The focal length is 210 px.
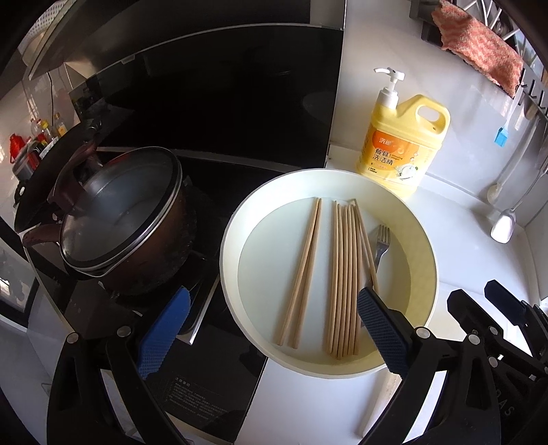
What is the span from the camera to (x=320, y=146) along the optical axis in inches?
14.15

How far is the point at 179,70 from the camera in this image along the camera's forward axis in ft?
0.94

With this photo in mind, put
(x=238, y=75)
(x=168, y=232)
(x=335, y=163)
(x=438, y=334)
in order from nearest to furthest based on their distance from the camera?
(x=168, y=232) < (x=438, y=334) < (x=238, y=75) < (x=335, y=163)

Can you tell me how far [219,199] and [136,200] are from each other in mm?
156

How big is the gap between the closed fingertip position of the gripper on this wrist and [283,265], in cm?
15.6

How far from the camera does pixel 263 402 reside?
7.96 inches

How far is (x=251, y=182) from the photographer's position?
0.41 m

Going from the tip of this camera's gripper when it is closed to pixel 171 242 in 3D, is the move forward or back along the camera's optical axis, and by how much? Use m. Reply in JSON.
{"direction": "forward", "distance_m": 0.076}

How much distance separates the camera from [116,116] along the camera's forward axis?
1.374 ft

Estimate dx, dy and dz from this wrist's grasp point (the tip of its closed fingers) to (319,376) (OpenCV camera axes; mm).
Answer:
(43, 104, 29)

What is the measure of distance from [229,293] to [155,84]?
45.0cm

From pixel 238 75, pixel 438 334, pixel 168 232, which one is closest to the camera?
pixel 168 232

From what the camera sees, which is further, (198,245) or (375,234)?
(375,234)

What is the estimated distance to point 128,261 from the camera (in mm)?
165

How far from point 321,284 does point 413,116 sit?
0.986 feet

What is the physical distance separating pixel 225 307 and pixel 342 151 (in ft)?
1.27

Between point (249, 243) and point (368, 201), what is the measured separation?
0.670 ft

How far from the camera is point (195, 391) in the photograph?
208 mm

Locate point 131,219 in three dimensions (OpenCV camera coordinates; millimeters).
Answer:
(-225, -15, 276)

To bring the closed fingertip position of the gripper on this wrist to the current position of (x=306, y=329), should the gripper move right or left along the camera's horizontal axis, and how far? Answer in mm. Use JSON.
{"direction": "right", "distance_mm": 40}

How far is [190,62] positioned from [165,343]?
1.373 ft

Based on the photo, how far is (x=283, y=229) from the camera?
0.32 meters

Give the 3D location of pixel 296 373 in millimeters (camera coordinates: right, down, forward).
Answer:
(29, 186, 224)

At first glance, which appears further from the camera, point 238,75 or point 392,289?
point 238,75

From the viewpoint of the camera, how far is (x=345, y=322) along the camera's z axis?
238 millimetres

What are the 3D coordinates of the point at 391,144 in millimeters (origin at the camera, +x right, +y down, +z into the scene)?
(197, -142, 290)

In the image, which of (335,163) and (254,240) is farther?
(335,163)
